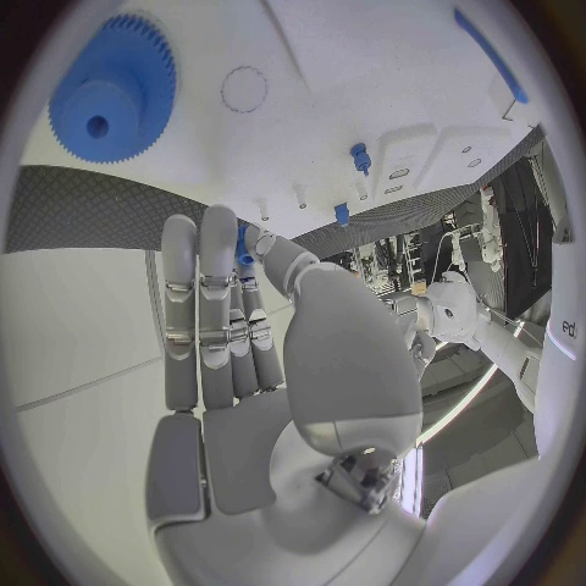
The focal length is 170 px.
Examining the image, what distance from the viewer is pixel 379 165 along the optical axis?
13.4cm

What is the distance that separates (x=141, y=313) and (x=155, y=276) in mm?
175

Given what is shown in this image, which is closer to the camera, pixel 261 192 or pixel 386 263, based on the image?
pixel 261 192

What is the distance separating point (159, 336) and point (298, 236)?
0.83 meters

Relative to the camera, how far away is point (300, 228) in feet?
0.95

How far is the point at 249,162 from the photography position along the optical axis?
0.367ft

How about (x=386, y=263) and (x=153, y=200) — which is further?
(x=386, y=263)

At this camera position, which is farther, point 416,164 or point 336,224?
point 336,224

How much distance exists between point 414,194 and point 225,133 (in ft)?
0.95

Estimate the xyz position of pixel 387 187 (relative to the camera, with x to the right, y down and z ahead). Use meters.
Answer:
(0.128, -0.109, 0.172)

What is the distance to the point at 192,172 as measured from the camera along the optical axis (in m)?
0.10

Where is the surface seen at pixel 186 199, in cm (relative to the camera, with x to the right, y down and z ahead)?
(-9.5, -7.0, 12.7)

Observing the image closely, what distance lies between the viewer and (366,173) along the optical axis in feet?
0.39

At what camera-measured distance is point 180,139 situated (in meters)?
0.07

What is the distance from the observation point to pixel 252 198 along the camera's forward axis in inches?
6.33

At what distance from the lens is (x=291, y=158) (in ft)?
0.39

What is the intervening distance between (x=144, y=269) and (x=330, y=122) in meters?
0.97
